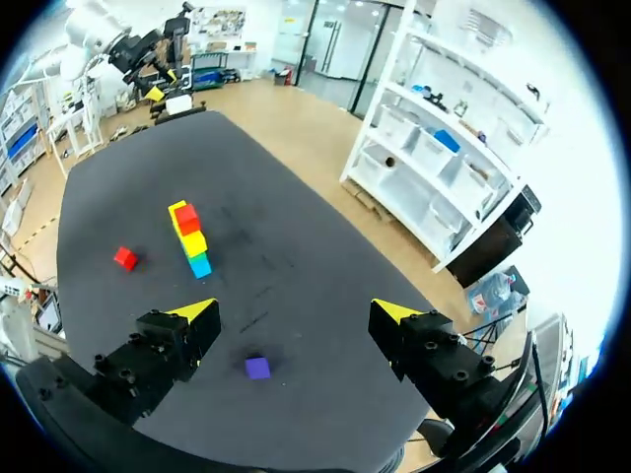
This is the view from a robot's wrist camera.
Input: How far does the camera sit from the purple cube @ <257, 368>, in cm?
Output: 23.2 centimeters
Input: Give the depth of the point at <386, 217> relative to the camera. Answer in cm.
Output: 158.7 centimeters
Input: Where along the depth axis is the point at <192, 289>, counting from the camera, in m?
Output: 0.308 meters
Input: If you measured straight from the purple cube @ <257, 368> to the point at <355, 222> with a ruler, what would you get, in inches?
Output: 55.5 inches
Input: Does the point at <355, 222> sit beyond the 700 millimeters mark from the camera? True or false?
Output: True
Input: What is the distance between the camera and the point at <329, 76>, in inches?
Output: 113.9 inches
